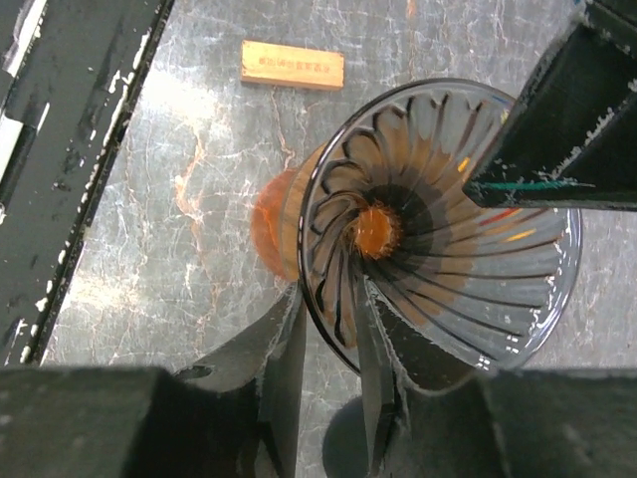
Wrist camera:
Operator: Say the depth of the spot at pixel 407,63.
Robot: roughly 35.1 centimetres
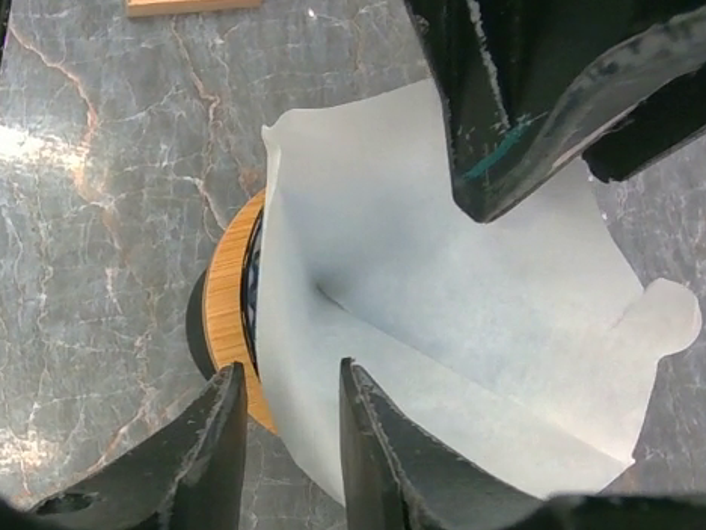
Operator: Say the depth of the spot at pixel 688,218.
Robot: roughly 46.6 centimetres
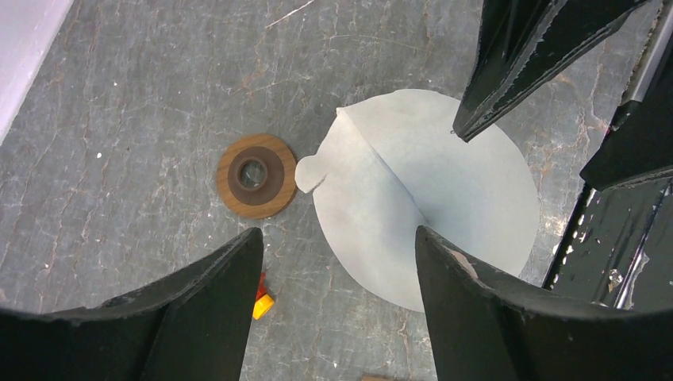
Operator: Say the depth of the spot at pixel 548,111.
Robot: roughly 37.2 centimetres
